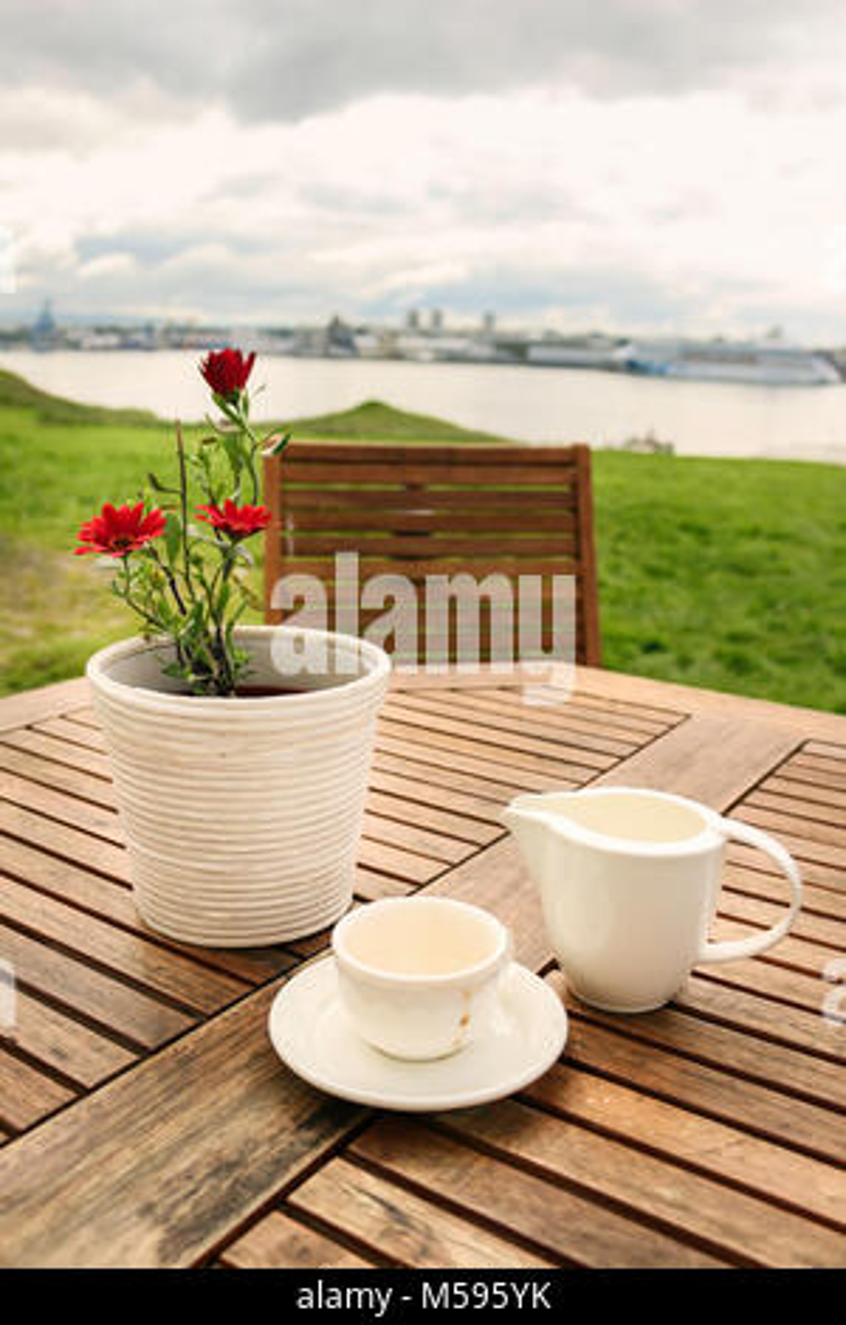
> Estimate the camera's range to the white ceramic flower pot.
Approx. 0.745 m.
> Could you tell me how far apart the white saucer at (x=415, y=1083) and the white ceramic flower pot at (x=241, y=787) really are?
Approx. 0.173 m.
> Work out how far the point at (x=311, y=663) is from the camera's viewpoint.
Approx. 0.840 m.
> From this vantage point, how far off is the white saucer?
Approx. 0.638 m.
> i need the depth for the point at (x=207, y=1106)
Approx. 0.640 m.
